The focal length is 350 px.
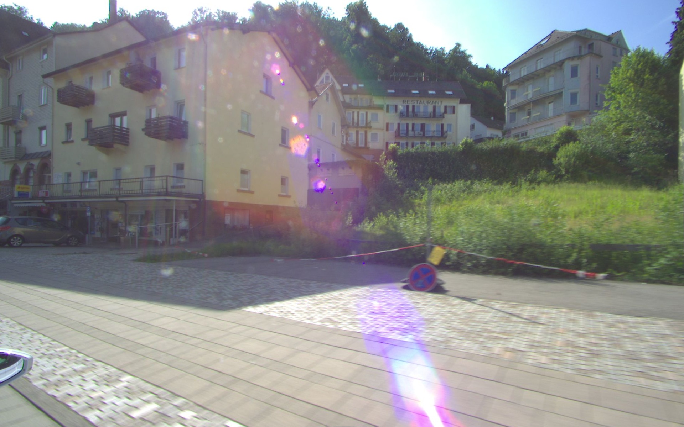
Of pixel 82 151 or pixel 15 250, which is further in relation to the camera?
pixel 82 151

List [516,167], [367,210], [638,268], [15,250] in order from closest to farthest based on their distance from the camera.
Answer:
1. [638,268]
2. [15,250]
3. [367,210]
4. [516,167]

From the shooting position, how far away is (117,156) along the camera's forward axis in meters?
24.4

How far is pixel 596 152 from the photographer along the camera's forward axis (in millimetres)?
30895

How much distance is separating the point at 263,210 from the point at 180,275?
1609 centimetres

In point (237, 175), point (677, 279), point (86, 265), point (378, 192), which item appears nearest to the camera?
point (677, 279)

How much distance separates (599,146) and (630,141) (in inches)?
129

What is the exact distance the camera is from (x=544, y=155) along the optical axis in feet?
113

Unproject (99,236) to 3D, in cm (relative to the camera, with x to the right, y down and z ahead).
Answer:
(-1756, 114, 2523)

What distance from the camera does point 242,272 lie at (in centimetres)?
926

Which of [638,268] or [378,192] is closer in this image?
[638,268]

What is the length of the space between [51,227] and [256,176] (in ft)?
38.3

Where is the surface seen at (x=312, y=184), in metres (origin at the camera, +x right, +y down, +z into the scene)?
(-3.09, -3.51, 36.03)

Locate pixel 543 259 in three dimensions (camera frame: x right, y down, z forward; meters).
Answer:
(5.64, 1.07, 9.81)

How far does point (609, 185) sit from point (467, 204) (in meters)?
13.2

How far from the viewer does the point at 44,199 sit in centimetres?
2391

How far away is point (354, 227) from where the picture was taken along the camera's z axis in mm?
22313

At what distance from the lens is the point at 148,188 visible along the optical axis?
62.9 ft

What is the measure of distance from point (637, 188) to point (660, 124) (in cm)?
566

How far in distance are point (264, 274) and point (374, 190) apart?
23.0 m

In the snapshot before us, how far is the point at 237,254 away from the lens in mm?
14790

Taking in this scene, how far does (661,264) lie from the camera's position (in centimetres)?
850

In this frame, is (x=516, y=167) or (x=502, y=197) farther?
(x=516, y=167)
